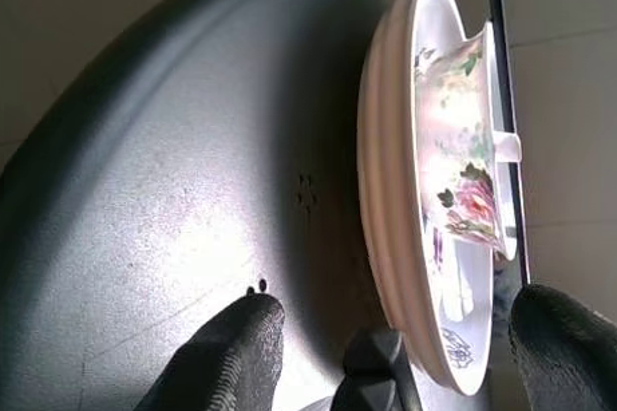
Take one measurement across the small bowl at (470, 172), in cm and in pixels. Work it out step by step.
True size ≈ 10.9 cm
Edge pixels: (459, 44), (477, 243)
Size in the image = √((477 - 459)² + (243 - 44)²) = 200 px
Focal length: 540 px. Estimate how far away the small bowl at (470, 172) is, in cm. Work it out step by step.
Distance from the camera = focal length · true size / size in the image = 540 · 10.9 / 200 = 29.4 cm
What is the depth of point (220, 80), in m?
0.160
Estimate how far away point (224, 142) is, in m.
0.161
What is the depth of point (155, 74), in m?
0.136
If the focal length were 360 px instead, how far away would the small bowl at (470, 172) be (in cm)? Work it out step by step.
Distance from the camera = focal length · true size / size in the image = 360 · 10.9 / 200 = 19.6 cm
